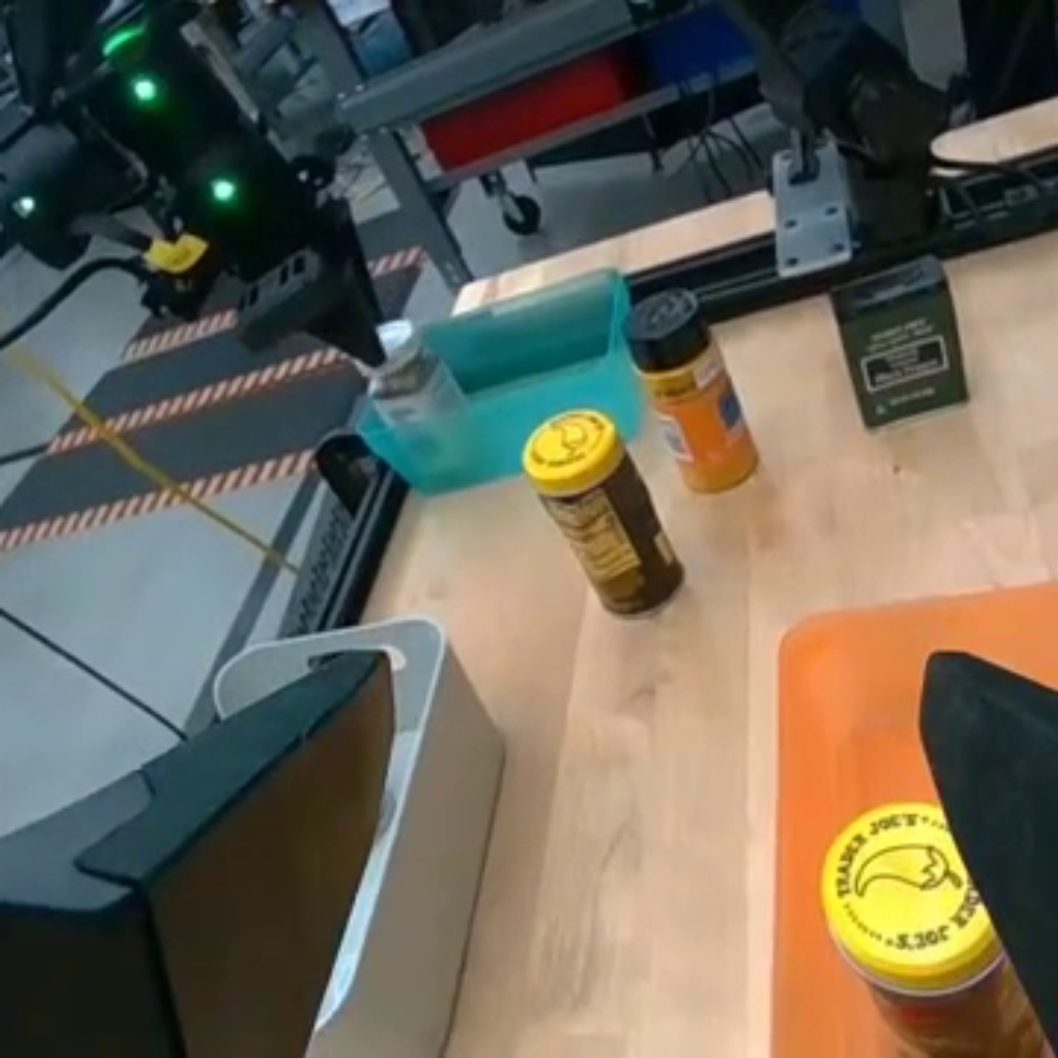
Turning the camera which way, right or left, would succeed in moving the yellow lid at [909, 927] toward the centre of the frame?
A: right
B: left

A

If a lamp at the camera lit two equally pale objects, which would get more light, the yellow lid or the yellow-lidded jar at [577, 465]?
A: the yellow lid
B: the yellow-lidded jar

A

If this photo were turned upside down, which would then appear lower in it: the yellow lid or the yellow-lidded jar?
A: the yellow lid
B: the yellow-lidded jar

B

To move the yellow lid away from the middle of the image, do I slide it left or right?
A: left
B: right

B

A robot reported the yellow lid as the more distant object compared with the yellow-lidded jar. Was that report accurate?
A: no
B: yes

A

